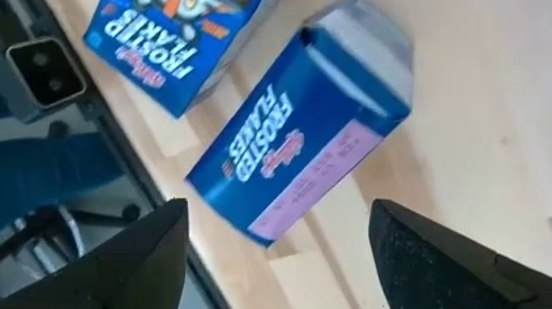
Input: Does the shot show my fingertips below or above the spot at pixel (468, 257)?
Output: above
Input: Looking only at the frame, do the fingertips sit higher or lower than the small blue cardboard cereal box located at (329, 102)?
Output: lower
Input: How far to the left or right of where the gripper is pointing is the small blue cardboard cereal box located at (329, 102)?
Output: right by 0.013 m
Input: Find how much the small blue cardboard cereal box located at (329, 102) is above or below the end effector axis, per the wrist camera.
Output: up by 0.027 m
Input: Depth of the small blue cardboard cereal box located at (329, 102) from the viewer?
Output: 0.114 m
